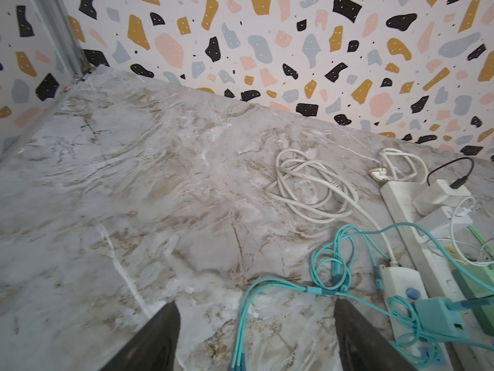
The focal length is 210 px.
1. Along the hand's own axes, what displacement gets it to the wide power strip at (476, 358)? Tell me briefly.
27.7 centimetres right, 20.4 centimetres down and 8.3 centimetres forward in the hand's frame.
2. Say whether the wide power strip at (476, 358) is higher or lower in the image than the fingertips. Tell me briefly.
In the image, the wide power strip at (476, 358) appears lower than the fingertips.
